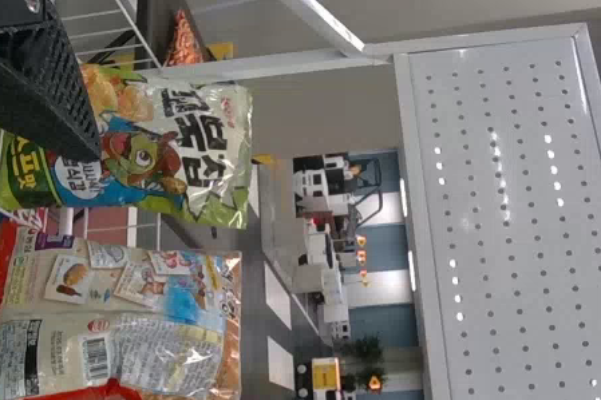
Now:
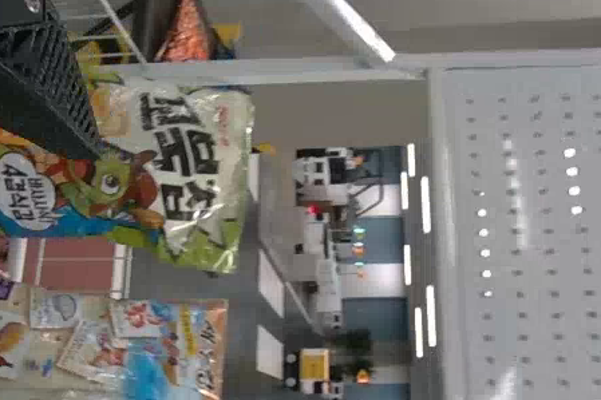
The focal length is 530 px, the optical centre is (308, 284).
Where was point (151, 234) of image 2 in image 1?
[177, 200]
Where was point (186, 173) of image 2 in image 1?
[202, 148]
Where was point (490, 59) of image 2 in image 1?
[443, 43]
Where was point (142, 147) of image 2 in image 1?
[166, 129]
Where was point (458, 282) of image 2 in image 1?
[427, 221]
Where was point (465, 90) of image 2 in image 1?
[423, 69]
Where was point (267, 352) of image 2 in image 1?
[278, 364]
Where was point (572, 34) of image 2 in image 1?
hidden
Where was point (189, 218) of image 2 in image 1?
[206, 185]
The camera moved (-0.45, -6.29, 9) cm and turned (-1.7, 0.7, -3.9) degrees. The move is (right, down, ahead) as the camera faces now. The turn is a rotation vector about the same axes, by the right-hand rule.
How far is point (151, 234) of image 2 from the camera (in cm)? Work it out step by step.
In image 1: (177, 200)
Lens distortion: small
With the camera's turn undone = (177, 200) rotated by (1.7, -0.7, 3.9) degrees = (176, 174)
Disparity in y = 174 − 234 = -60 px
Pixels from centre = 174 − 284 = -110 px
Depth = (focal length × move down − pixels from centre × move ahead) ÷ disparity = (530 × (-6.29) − (-110) × 9) ÷ (-60) = (-3333.7 − (-990)) ÷ (-60) = -2343.7 ÷ (-60) = 39.1 cm
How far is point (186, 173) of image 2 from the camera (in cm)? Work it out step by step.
In image 1: (202, 148)
Lens distortion: small
With the camera's turn undone = (202, 148) rotated by (1.7, -0.7, 3.9) degrees = (204, 124)
Disparity in y = 124 − 173 = -49 px
Pixels from centre = 124 − 284 = -160 px
Depth = (focal length × move down − pixels from centre × move ahead) ÷ disparity = (530 × (-6.29) − (-160) × 9) ÷ (-49) = (-3333.7 − (-1440)) ÷ (-49) = -1893.7 ÷ (-49) = 38.6 cm
